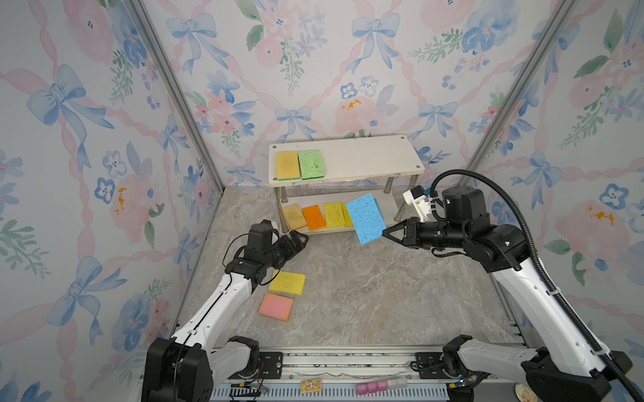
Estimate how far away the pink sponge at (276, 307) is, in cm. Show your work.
Opposite edges: (261, 303), (291, 311)
Real size ≈ 11.1 cm
Apparent size = √((291 − 261)² + (311 − 303)²) = 31 px
Focal length ≈ 250 px
Depth = focal length × real size ÷ apparent size = 250 × 11.1 ÷ 31 = 89.5 cm
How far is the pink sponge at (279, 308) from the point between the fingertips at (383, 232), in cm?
46.5
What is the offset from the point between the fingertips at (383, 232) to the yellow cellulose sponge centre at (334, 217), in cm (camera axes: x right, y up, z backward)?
-11.2, 3.5, -38.2
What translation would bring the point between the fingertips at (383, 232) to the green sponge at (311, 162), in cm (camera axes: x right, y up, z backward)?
-19.5, 21.3, -15.8
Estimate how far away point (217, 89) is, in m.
0.900
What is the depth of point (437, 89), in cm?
90.8
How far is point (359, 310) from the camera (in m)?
0.866
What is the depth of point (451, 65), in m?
0.846
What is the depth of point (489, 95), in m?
0.920
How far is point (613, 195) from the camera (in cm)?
59.2
